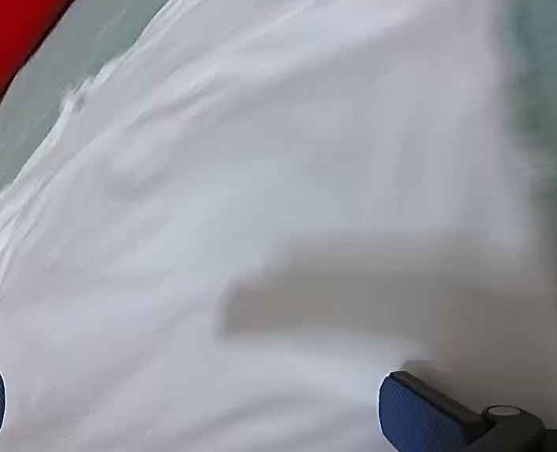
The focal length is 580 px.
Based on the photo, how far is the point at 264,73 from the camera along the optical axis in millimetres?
253

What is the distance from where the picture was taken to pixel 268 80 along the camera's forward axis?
0.25 meters

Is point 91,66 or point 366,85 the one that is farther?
point 91,66

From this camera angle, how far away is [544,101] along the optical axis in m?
0.16

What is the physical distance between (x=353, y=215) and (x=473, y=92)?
0.06 m

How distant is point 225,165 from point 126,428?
0.381 ft

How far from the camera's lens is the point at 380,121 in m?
0.20

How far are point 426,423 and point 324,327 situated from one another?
0.229ft

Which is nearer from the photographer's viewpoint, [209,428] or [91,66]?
[209,428]

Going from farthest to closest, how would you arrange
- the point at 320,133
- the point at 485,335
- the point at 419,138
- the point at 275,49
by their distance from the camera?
the point at 275,49 > the point at 320,133 > the point at 419,138 > the point at 485,335

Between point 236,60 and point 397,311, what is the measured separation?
0.16m

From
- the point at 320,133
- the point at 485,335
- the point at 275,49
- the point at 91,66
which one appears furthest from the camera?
the point at 91,66

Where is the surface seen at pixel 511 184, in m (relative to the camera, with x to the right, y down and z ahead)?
(0.067, -0.012, 0.159)

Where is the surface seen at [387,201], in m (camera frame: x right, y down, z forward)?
(0.035, -0.008, 0.185)

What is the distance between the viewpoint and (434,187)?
0.18 m

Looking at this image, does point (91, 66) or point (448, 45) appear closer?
point (448, 45)

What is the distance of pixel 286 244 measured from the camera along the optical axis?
20.3 centimetres

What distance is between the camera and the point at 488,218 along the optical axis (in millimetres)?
160

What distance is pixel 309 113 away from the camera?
0.23 m

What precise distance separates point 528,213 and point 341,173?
7.1 cm

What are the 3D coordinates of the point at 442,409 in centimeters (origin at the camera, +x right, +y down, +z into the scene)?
(3.1, 3.4, 10.3)

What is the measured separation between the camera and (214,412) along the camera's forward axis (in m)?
0.19

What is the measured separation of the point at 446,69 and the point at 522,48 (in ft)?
0.09
